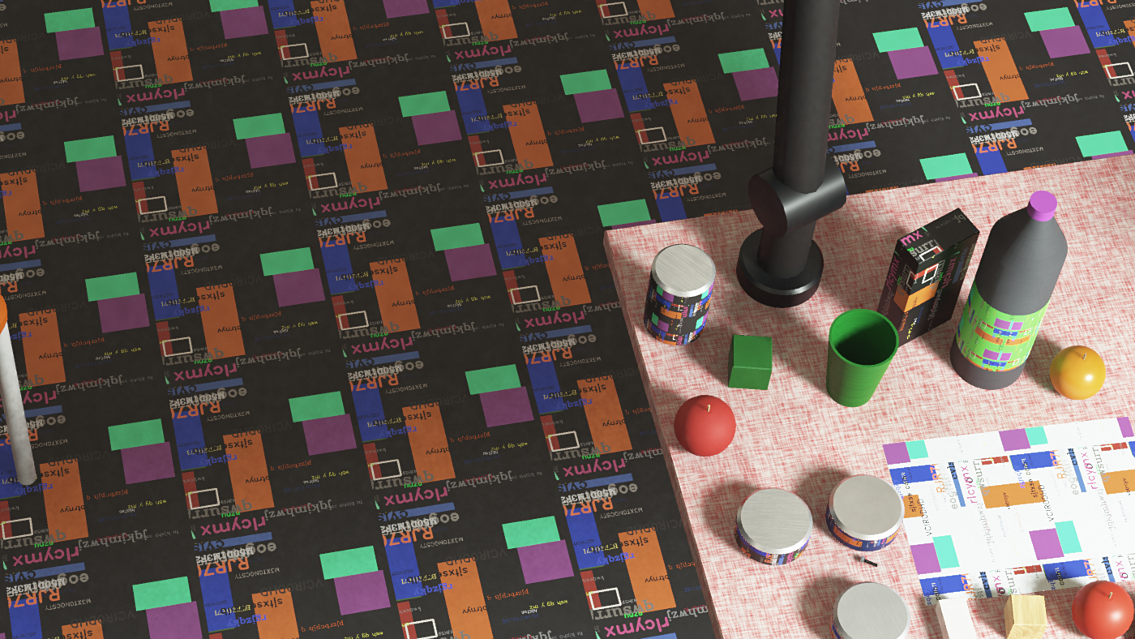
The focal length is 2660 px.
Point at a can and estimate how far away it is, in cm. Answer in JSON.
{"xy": [864, 512], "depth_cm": 297.0}
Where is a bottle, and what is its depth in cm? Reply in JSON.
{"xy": [1009, 295], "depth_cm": 295.9}
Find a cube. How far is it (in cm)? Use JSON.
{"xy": [750, 362], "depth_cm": 305.9}
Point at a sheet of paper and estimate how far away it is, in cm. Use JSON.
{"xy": [1019, 508], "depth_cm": 302.7}
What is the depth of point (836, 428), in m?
3.07
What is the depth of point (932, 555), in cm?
298.6
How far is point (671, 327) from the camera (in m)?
3.08
